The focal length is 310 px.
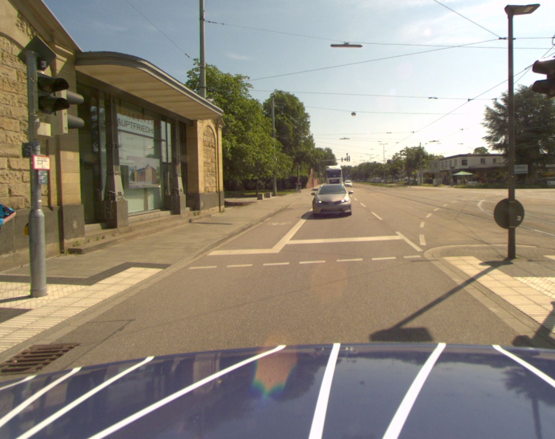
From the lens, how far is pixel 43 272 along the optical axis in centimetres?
680

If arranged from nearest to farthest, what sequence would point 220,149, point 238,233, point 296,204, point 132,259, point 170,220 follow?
point 132,259
point 238,233
point 170,220
point 220,149
point 296,204

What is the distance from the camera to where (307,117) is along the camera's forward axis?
140 feet

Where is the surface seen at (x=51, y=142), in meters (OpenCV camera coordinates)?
(-4.51, -1.63, 7.29)

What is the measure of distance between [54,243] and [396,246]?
740 cm

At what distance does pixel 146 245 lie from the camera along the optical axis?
352 inches

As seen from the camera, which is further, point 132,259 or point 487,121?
point 487,121

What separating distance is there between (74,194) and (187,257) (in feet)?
11.5

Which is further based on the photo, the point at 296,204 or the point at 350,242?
the point at 296,204

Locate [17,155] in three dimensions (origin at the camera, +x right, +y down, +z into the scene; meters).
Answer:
(-4.62, -1.23, 6.65)

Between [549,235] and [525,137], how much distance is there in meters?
53.6

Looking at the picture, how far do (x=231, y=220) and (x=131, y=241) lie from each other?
16.8ft

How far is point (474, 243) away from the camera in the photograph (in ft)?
24.1

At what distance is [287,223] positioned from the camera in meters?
13.2

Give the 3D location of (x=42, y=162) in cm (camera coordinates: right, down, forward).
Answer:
(-449, -117, 708)

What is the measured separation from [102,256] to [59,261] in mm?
858

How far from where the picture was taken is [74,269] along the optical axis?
275 inches

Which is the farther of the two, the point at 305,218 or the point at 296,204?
the point at 296,204

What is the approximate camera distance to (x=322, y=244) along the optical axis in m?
8.41

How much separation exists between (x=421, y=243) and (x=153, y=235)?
25.4 ft

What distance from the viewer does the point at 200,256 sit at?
7882 mm

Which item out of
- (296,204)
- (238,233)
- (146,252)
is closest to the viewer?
(146,252)

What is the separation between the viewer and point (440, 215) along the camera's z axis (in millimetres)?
12967
